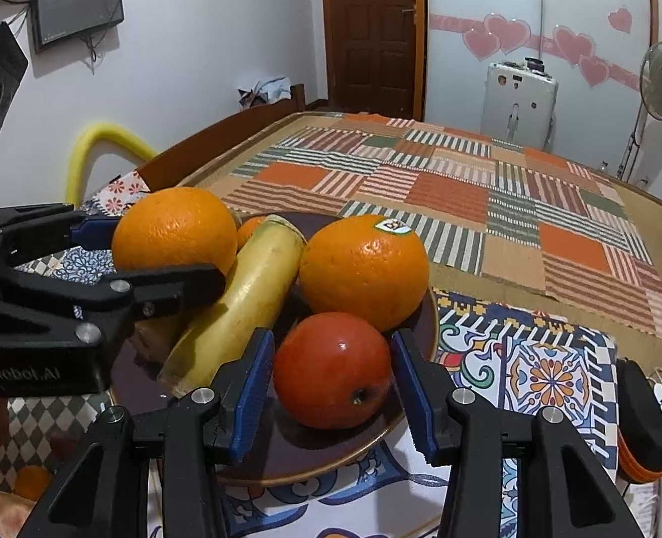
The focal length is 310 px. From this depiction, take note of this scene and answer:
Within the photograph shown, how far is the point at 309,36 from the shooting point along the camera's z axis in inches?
81.57

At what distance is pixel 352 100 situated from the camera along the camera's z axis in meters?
2.444

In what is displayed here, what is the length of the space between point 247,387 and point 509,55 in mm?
2011

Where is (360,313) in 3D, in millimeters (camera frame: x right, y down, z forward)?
(13, 20, 139)

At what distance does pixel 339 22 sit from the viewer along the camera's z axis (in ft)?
6.512

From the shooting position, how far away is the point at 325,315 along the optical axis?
0.121 m

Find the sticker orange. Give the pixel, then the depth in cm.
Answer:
(364, 271), 13.5 cm

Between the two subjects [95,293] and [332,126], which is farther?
[332,126]

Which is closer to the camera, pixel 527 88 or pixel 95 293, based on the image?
pixel 95 293

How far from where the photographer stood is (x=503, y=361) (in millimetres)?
157

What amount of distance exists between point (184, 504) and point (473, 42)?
6.698ft

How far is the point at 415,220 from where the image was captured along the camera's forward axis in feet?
1.912

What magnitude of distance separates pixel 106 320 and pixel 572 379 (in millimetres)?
229

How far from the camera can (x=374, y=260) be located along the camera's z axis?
0.446 feet

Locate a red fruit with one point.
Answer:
[334, 371]

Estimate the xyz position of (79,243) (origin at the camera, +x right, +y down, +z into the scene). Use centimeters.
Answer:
(-13.2, -1.3, 12.4)

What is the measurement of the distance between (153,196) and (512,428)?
16.7 centimetres

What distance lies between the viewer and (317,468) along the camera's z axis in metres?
0.101

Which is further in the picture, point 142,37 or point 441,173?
point 142,37
